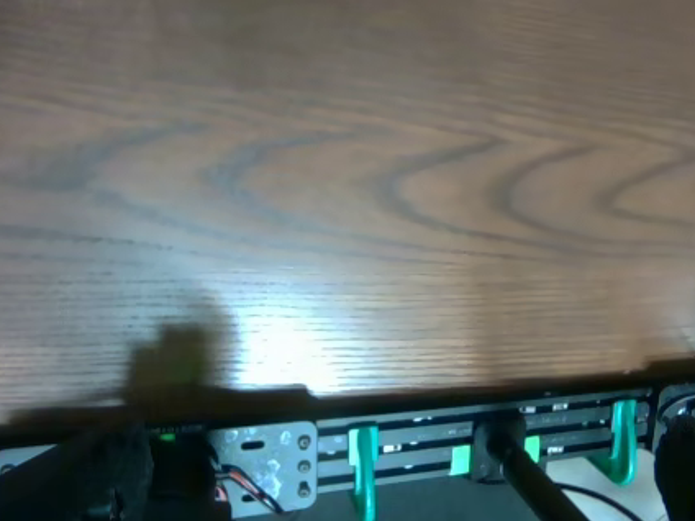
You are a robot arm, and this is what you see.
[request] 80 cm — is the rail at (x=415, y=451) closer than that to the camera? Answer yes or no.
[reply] Yes
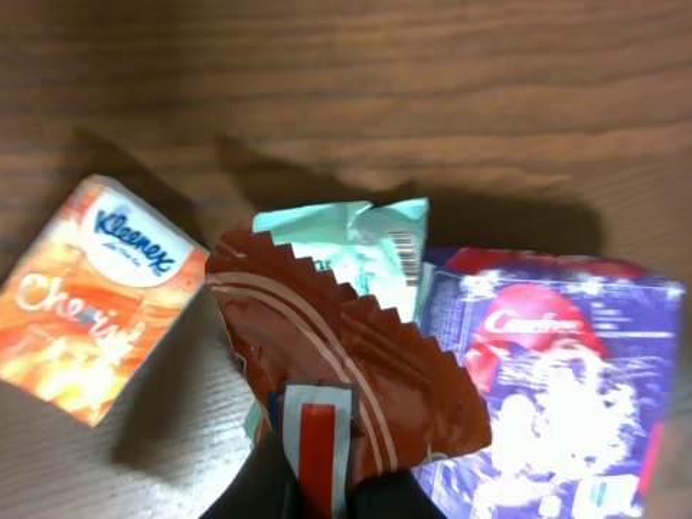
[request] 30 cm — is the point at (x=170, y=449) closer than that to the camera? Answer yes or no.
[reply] Yes
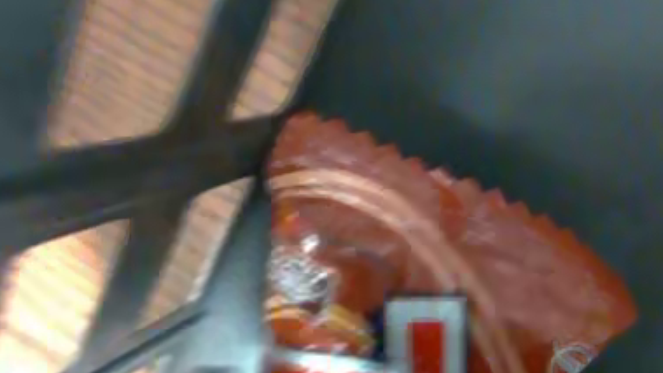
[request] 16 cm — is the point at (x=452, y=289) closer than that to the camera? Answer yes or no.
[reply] Yes
